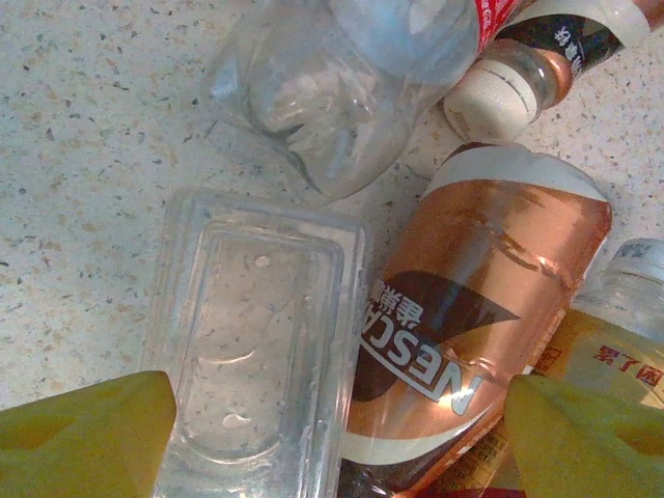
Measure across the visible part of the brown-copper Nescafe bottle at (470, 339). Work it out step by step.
Actual size ~ 5.0 cm
Opposite edges: (374, 286), (524, 369)
Size in the image = sqrt((524 - 374)**2 + (369 - 286)**2) = 171 px
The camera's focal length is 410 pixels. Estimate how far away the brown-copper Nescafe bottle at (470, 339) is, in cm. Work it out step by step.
Depth = focal length * actual size / size in the image = 410 * 5.0 / 171 = 12.0 cm
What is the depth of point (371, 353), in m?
0.121
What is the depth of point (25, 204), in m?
0.135
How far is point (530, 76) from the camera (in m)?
0.145
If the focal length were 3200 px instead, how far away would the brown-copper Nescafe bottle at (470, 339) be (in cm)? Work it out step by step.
Depth = focal length * actual size / size in the image = 3200 * 5.0 / 171 = 93.6 cm
